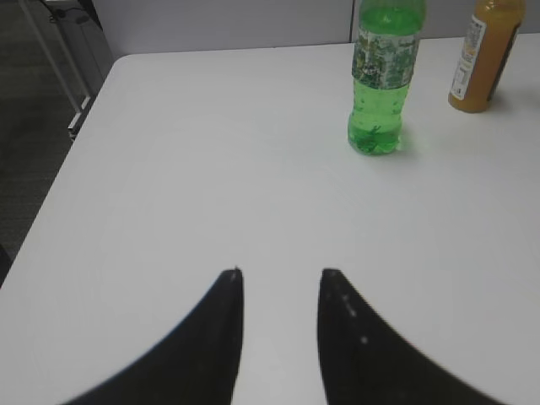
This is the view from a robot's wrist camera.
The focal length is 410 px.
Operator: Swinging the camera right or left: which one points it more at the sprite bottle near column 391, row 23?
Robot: Right.
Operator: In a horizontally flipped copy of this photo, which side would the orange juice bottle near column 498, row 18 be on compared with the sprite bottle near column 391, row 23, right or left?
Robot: Left.
